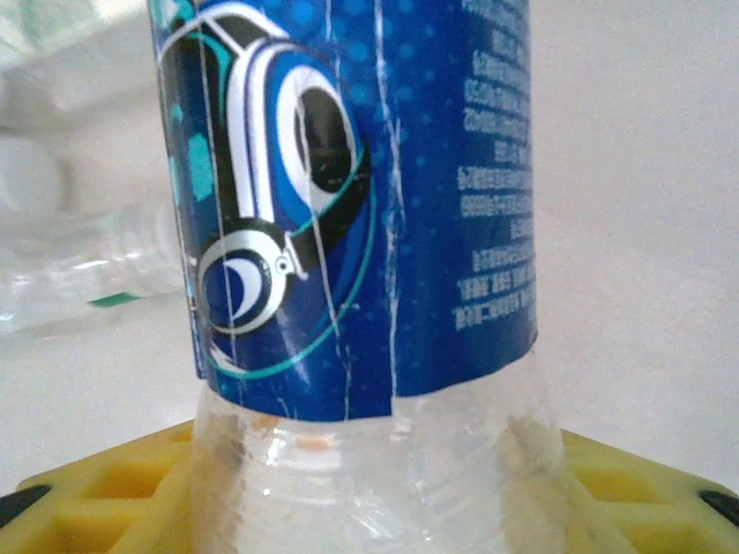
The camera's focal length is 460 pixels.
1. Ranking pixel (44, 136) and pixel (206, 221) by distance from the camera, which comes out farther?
Pixel (44, 136)
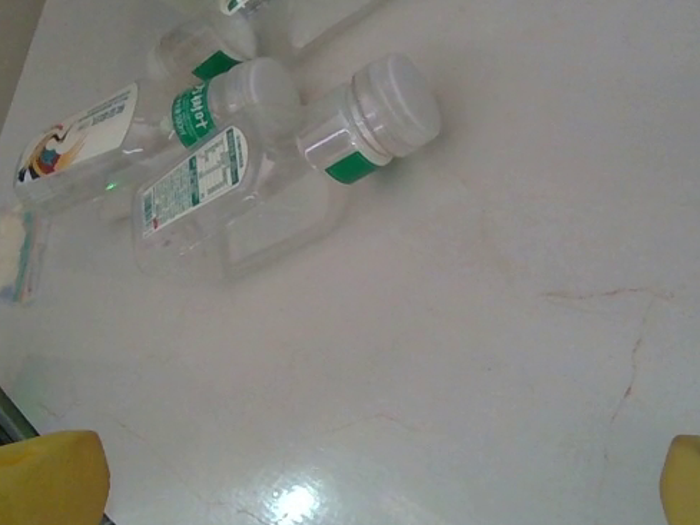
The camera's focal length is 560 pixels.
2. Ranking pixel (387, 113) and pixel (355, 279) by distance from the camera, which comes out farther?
Pixel (355, 279)
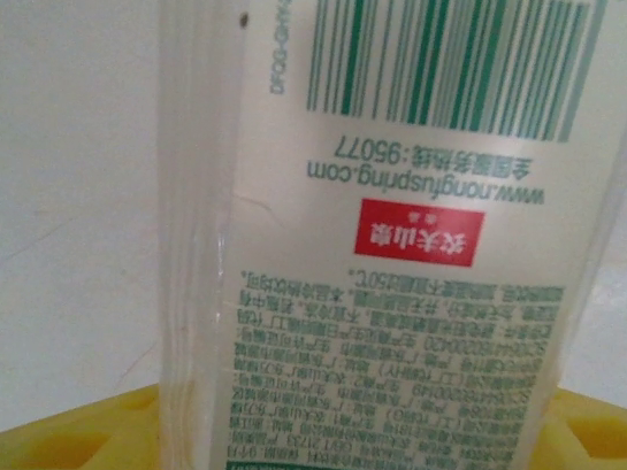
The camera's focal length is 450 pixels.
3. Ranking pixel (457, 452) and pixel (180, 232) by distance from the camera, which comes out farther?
Pixel (180, 232)
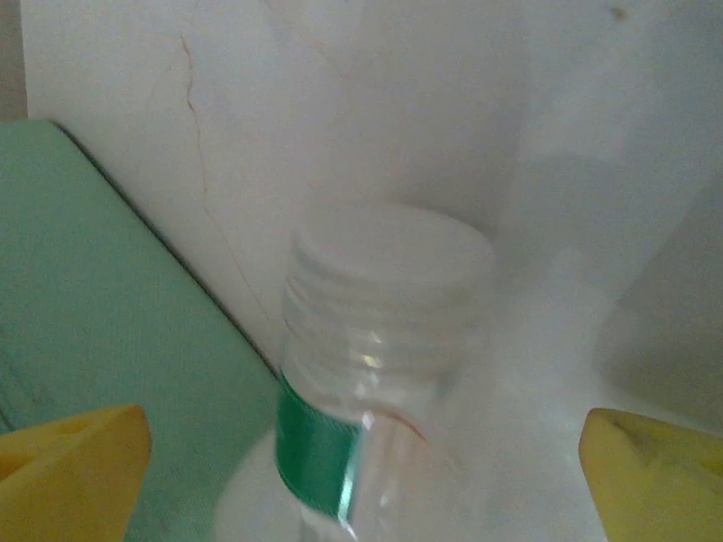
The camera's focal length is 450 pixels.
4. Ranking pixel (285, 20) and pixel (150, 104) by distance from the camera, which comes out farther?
Pixel (150, 104)
